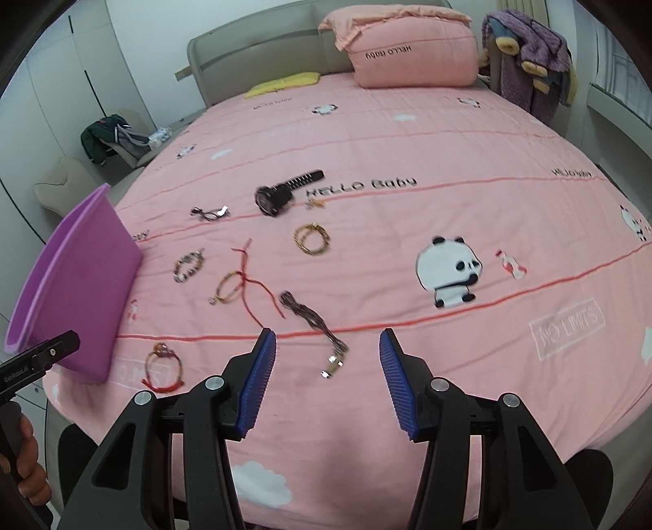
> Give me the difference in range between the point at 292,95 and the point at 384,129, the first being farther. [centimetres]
46.7 centimeters.
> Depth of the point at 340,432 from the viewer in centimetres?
19.9 centimeters.
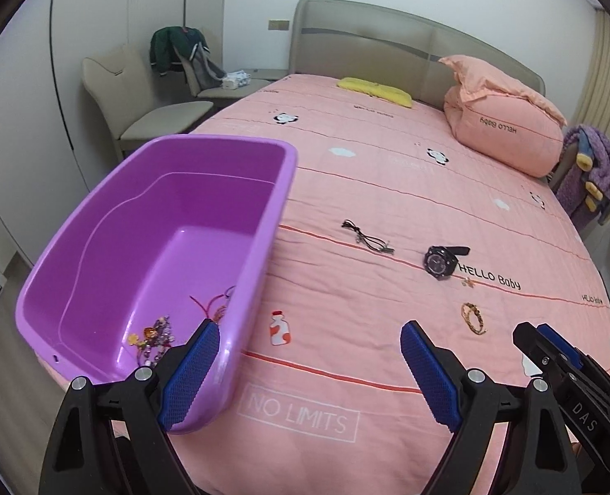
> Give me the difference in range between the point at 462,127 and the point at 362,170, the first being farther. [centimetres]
26.8 centimeters.
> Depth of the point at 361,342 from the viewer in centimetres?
34.1 centimeters.
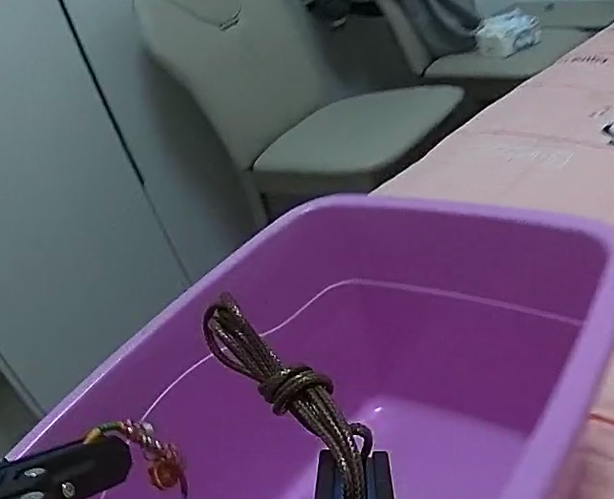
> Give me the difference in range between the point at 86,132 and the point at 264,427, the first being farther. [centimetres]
87.1 centimeters.
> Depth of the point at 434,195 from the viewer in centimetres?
80.5 centimeters.
